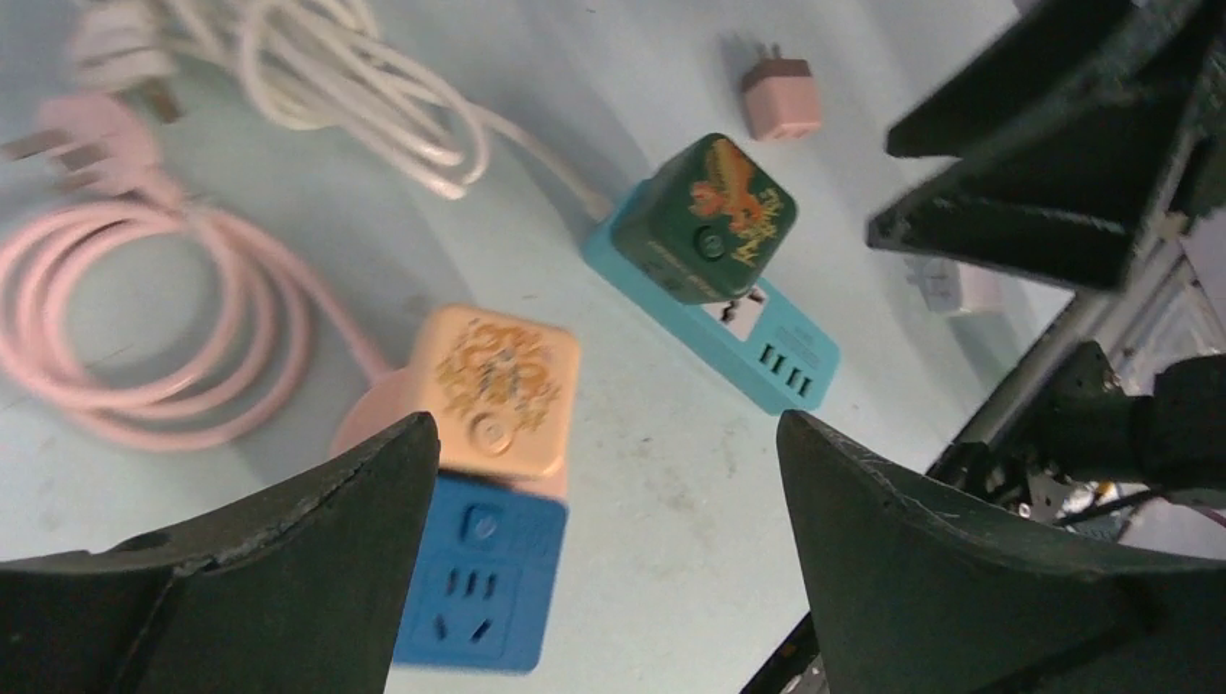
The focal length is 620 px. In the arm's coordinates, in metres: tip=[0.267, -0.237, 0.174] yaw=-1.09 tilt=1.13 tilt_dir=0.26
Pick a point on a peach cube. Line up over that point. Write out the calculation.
Peach cube: pixel (498, 388)
Where the gripper would land: (520, 438)
Gap right in the picture ≈ -0.008 m
Gap up in the picture ≈ 0.017 m
Picture right, in the arm's axes = (cos(yaw), sin(yaw)) = (cos(-1.09), sin(-1.09)) = (0.462, -0.887)
Picture up, in the arm's axes = (-sin(yaw), cos(yaw)) = (0.887, 0.462)
Move = gap right · picture right + gap up · picture up = -0.008 · (0.462, -0.887) + 0.017 · (0.887, 0.462) = (0.011, 0.015) m
Target = tip + move = (0.267, -0.237) + (0.011, 0.015) = (0.278, -0.222) m
Length of the move = √(0.011² + 0.015²) = 0.019 m
Already lined up (within 0.02 m)? 0.019 < 0.02, so yes
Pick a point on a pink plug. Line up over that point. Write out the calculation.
Pink plug: pixel (99, 127)
Where the gripper would land: (520, 438)
Gap right in the picture ≈ -0.147 m
Gap up in the picture ≈ 0.113 m
Picture right, in the arm's axes = (cos(yaw), sin(yaw)) = (cos(-1.09), sin(-1.09)) = (0.462, -0.887)
Picture up, in the arm's axes = (-sin(yaw), cos(yaw)) = (0.887, 0.462)
Move = gap right · picture right + gap up · picture up = -0.147 · (0.462, -0.887) + 0.113 · (0.887, 0.462) = (0.032, 0.183) m
Target = tip + move = (0.267, -0.237) + (0.032, 0.183) = (0.299, -0.054) m
Length of the move = √(0.032² + 0.183²) = 0.186 m
Already lined up (within 0.02 m)? 0.186 ≥ 0.02, so no
